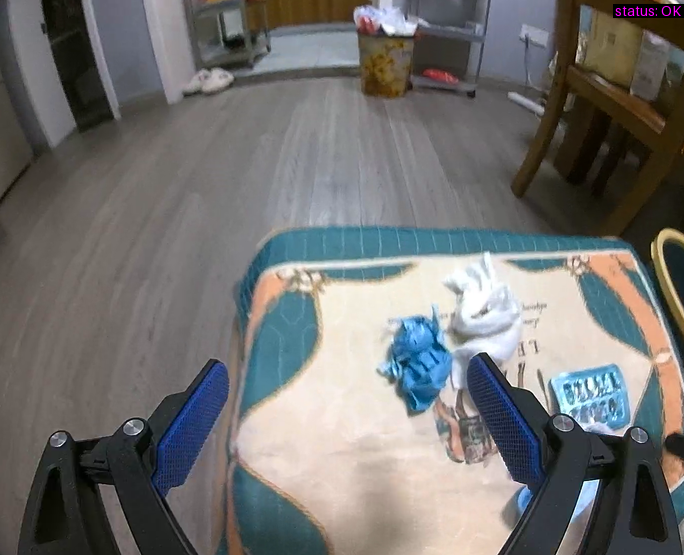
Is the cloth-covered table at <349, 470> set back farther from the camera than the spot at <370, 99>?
nope
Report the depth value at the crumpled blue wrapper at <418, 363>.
0.221 m
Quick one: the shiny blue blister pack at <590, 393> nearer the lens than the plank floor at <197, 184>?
yep
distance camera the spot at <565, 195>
0.749 m
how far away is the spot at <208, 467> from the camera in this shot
0.385 m
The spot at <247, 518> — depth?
0.168 m
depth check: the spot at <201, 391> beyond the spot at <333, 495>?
nope
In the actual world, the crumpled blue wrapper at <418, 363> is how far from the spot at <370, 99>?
1.190 m
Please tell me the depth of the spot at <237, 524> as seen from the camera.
0.167 m
